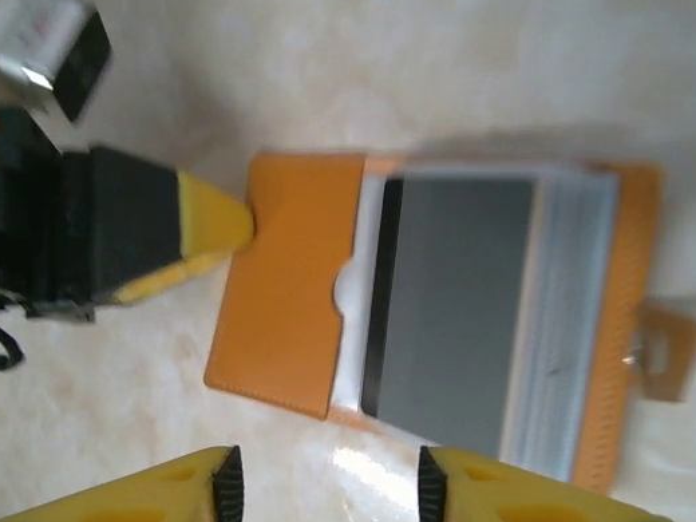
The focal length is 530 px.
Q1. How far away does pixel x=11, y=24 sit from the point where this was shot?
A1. 7.8 in

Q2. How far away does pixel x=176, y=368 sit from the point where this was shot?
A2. 10.5 in

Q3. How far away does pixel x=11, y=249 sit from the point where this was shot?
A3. 6.9 in

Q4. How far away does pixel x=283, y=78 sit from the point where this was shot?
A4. 9.0 in

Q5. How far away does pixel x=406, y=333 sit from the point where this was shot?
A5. 7.2 in

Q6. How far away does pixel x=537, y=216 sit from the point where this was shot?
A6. 6.2 in

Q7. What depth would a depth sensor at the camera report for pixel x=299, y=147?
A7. 8.8 in

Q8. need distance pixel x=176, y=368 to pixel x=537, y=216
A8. 7.6 in

